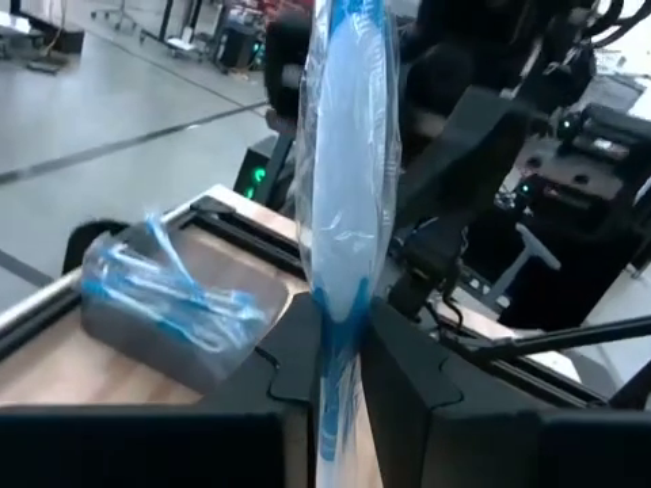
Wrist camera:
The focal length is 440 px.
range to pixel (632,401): 0.68 m.
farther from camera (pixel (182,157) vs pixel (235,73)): Pixel (235,73).
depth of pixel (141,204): 2.42 m.
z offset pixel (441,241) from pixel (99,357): 0.22 m.
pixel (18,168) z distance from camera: 2.19 m.
